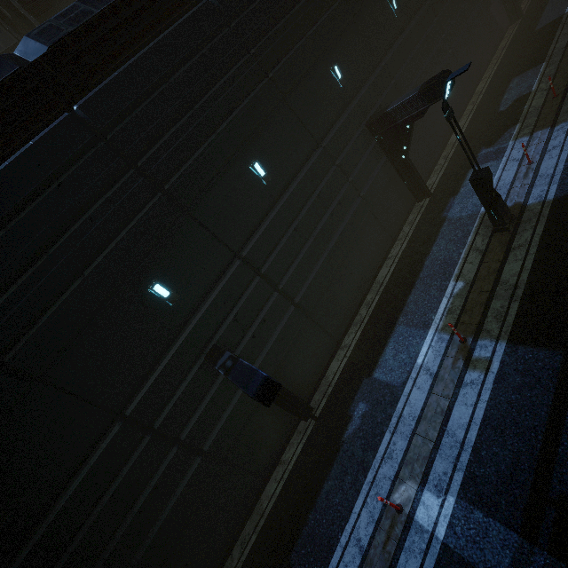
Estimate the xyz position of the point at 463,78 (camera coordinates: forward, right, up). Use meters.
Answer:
(17.67, 11.18, 12.78)

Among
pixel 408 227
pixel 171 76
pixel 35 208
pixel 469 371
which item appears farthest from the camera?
pixel 408 227

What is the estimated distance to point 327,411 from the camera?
10.7 meters

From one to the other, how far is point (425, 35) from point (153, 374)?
20904 mm

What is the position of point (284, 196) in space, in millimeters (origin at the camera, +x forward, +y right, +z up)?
(10867, 17, 3345)

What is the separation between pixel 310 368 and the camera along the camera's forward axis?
11.7 metres

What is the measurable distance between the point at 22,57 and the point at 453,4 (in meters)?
21.7

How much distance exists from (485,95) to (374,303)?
49.5 feet

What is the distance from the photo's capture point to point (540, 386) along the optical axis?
6789 mm

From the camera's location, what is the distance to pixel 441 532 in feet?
21.1

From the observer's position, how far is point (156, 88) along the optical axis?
8633mm

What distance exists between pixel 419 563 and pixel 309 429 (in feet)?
16.2

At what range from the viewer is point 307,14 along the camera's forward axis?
11242 mm

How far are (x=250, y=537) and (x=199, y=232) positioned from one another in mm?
10451

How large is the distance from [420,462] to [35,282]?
10.9 meters

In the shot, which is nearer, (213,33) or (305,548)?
(305,548)

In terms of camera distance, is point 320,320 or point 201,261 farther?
point 320,320

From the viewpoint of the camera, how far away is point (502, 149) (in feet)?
42.3

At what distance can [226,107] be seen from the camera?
9.56 meters

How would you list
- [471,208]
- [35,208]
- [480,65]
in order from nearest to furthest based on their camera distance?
[35,208]
[471,208]
[480,65]

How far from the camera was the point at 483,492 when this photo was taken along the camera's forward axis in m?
6.34

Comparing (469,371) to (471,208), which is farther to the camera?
(471,208)

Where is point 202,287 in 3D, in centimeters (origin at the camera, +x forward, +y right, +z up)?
(941, -269, -10)
